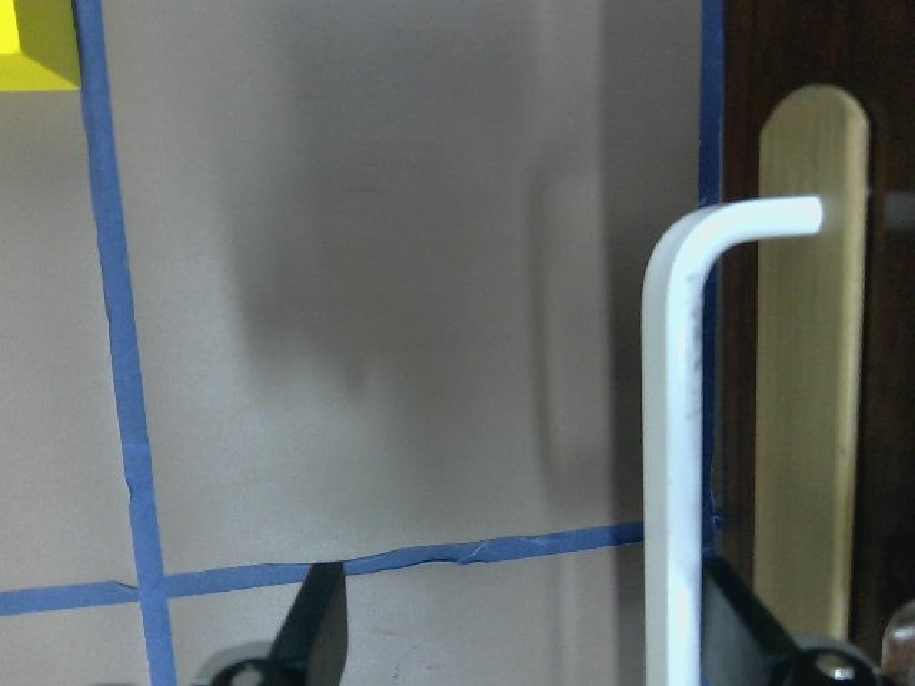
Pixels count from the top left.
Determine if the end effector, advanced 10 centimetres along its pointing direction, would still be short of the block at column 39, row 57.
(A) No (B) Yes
(A) No
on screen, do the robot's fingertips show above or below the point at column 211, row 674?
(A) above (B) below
(A) above
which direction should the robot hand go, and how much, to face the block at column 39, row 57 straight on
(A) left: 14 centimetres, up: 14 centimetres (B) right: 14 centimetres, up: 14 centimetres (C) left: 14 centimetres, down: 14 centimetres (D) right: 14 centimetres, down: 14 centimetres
(A) left: 14 centimetres, up: 14 centimetres
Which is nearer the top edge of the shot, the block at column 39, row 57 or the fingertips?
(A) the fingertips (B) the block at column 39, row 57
(B) the block at column 39, row 57
